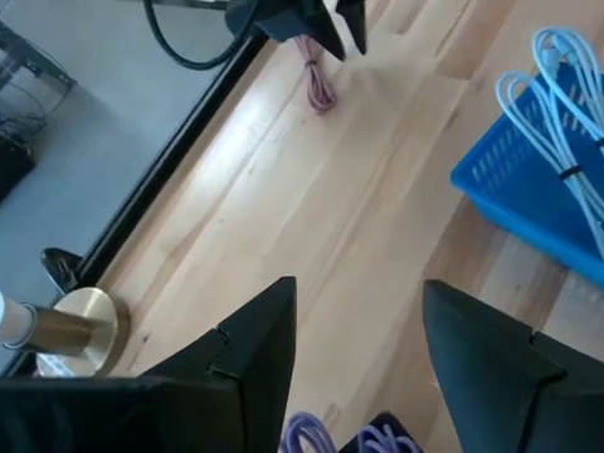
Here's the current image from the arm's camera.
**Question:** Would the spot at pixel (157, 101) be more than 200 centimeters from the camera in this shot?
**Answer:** yes

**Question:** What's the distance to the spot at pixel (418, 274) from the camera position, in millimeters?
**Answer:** 310 millimeters

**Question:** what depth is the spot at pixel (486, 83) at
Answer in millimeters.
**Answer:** 357 millimeters

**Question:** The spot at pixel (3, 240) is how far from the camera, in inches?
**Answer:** 95.3 inches

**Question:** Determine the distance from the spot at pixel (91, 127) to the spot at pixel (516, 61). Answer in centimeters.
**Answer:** 272.8 centimeters

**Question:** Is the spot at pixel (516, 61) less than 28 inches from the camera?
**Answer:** yes

